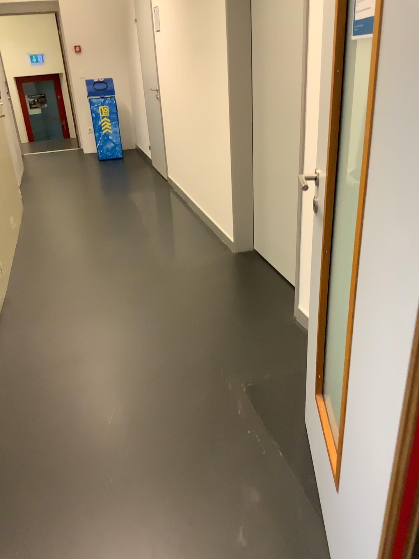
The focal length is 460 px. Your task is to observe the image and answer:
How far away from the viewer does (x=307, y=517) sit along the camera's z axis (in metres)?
1.48

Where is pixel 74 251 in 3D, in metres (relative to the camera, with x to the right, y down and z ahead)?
(-1.06, -0.18, 3.65)

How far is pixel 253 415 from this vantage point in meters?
1.94

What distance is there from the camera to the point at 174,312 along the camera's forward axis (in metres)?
2.73

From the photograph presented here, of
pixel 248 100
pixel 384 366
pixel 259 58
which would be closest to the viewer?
pixel 384 366

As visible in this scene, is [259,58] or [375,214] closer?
[375,214]

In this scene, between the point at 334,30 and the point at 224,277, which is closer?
the point at 334,30

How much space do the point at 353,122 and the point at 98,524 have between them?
143cm

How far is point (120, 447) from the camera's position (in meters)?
1.80

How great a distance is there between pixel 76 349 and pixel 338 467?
1624 mm

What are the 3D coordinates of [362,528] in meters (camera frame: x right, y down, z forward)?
(0.31, 0.51, 0.93)

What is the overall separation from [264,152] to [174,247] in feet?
3.54

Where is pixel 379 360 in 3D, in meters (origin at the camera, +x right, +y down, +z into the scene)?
(0.29, 0.15, 0.79)

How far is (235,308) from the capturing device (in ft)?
8.98

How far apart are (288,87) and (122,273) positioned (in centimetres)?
163

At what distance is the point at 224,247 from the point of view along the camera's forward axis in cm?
364

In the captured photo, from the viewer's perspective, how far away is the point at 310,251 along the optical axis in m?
1.54

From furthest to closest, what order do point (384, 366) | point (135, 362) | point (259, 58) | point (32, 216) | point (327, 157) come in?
point (32, 216)
point (259, 58)
point (135, 362)
point (327, 157)
point (384, 366)

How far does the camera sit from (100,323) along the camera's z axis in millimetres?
2660

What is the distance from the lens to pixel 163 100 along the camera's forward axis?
498 centimetres

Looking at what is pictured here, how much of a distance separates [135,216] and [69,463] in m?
2.94

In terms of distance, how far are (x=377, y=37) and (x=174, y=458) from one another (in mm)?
1521

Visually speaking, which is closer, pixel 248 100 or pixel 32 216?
pixel 248 100
